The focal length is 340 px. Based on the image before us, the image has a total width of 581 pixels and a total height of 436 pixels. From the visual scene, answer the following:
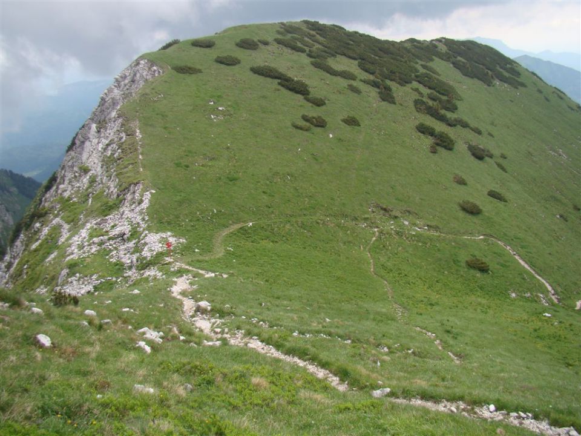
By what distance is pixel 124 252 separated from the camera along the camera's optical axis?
2927 cm

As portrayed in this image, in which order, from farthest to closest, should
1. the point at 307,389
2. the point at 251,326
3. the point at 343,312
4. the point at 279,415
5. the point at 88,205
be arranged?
the point at 88,205 → the point at 343,312 → the point at 251,326 → the point at 307,389 → the point at 279,415

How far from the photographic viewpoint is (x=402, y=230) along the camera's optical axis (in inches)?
1598

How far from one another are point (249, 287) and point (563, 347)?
2442cm

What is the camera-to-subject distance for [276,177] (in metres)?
42.2

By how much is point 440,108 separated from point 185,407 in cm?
7923

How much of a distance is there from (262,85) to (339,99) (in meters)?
14.7

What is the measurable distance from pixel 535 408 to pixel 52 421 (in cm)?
1622

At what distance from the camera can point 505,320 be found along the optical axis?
2992cm

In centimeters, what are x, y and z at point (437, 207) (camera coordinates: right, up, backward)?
(2036, 146, -4638)

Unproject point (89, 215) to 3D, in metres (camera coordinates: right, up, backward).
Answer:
(-21.16, 0.22, -35.41)

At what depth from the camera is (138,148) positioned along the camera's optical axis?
135 feet

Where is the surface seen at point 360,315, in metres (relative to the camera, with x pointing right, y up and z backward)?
(5.22, -7.29, -25.05)

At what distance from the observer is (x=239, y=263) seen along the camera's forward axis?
1153 inches

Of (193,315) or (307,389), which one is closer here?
(307,389)

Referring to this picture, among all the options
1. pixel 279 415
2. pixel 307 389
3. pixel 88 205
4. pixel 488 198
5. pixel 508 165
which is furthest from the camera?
pixel 508 165

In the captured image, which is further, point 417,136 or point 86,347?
point 417,136

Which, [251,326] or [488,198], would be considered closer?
[251,326]

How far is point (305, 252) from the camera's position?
3341cm

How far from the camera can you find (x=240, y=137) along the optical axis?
47.1m

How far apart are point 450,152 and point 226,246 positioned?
4843 cm

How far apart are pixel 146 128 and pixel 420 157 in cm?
4227

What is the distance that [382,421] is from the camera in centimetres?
1018
